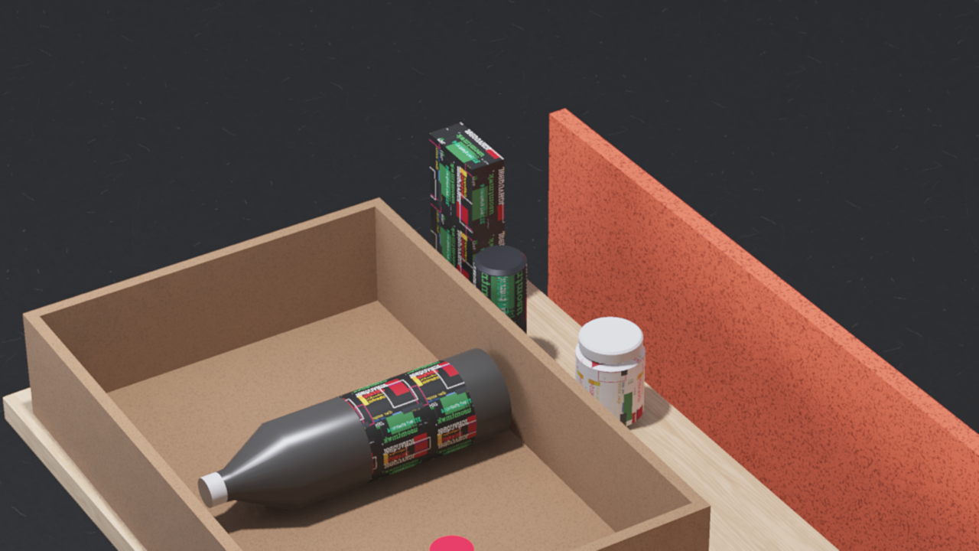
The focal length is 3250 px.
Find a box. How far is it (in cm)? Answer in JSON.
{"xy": [465, 197], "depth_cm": 328.3}
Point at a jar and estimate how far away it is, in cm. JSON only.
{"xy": [613, 366], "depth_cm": 316.2}
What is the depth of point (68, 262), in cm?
464.3
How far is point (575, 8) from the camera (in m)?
5.25
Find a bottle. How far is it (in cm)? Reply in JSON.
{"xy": [366, 435], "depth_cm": 307.6}
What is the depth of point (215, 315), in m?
3.28
